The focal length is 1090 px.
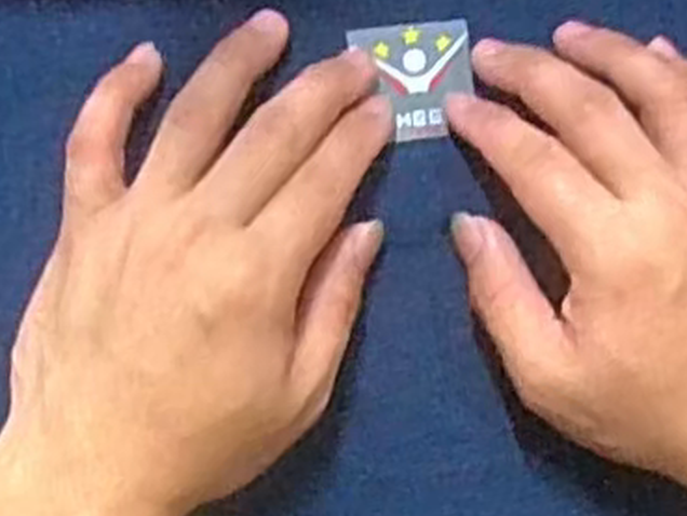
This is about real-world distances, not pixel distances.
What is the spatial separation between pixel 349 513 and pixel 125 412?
95mm

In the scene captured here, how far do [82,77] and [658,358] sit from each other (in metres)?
0.205

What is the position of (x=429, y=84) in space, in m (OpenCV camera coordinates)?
(0.030, -0.060, 0.376)

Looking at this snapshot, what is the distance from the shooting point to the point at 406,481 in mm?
373

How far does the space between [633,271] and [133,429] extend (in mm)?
153

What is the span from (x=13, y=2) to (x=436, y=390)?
7.32 inches

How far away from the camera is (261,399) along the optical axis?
0.321m

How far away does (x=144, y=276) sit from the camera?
1.054 feet

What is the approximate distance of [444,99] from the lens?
0.375 meters

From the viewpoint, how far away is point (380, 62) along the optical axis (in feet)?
1.225

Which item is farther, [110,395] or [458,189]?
[458,189]

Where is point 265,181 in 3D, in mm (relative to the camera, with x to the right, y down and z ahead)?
(-23, -23, 330)

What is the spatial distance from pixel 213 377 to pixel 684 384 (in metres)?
0.140

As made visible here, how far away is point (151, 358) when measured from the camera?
0.315 metres

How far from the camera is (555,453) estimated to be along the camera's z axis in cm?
37.0

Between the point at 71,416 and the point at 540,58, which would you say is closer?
the point at 71,416

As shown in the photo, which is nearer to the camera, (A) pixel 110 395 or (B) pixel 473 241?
(A) pixel 110 395

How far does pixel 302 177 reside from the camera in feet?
1.108

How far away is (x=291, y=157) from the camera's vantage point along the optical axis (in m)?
0.337

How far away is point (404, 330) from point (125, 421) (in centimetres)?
10.2

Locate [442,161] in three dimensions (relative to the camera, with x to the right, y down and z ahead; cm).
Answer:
(3.4, -3.3, 37.1)
